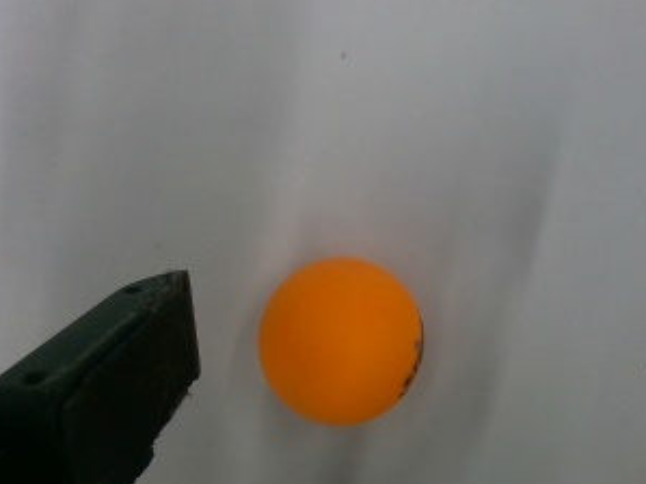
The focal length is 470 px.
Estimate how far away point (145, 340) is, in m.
0.068
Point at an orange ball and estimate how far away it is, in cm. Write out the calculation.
Pixel: (342, 340)
Edges: (340, 258), (340, 424)
Span in the image = 424 − 258 = 166 px
True span ≈ 3.9 cm
Depth = focal length × true span / span in the image = 470 × 3.9 / 166 = 11.0 cm
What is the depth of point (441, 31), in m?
0.128
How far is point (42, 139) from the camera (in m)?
0.128
